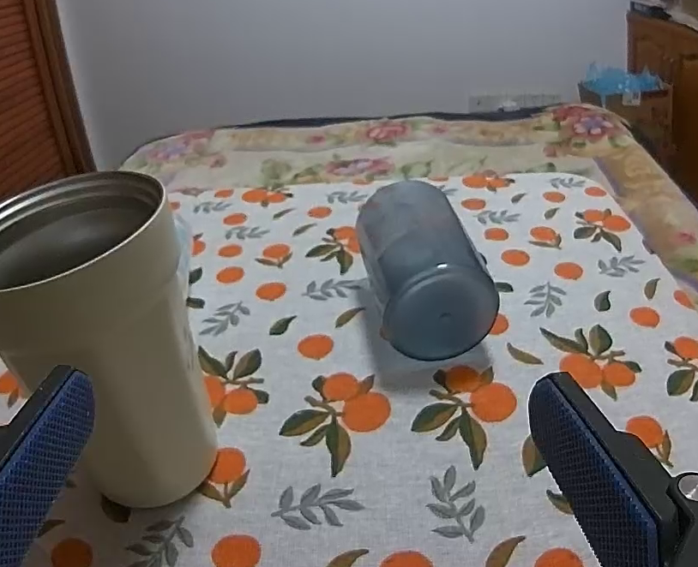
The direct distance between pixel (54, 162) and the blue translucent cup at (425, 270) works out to 4.3 feet.
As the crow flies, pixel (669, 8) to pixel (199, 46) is 6.5 feet.
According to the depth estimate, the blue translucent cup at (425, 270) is 0.9 feet from the camera.
